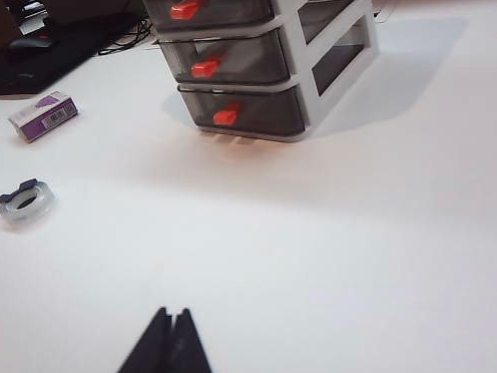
Distance from the claw tips to the drawer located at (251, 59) is estimated at 28.6 cm.
